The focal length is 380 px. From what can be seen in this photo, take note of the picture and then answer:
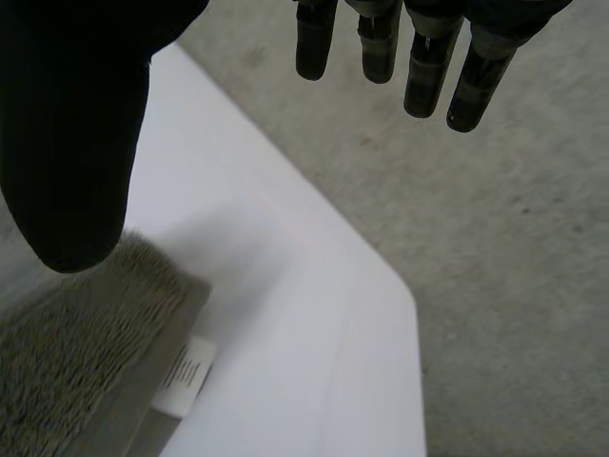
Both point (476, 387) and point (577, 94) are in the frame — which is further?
point (476, 387)

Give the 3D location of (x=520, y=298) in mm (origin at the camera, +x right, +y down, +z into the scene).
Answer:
(345, 115, 584)

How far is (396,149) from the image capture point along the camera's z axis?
54.9 centimetres

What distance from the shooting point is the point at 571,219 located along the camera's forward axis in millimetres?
525

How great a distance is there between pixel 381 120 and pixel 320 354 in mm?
348

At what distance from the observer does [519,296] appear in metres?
0.584

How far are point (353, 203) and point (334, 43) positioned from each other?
0.233 meters

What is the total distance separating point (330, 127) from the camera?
1.835ft

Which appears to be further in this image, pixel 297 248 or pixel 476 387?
pixel 476 387

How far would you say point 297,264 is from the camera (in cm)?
41.6

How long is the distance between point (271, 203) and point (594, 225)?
0.452 metres

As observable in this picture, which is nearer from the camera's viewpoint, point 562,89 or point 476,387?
point 562,89

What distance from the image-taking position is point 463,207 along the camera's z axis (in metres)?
0.555

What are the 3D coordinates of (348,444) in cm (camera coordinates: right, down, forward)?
(3.7, 17.1, 29.1)

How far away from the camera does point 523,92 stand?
19.06 inches

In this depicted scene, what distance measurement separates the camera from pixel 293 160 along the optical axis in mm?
590

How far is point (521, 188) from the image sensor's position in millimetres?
526

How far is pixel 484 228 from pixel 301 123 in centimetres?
31.8

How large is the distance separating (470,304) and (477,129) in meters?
0.279

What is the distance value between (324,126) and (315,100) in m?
0.039

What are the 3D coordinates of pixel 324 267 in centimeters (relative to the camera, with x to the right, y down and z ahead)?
(2.9, 5.0, 45.4)
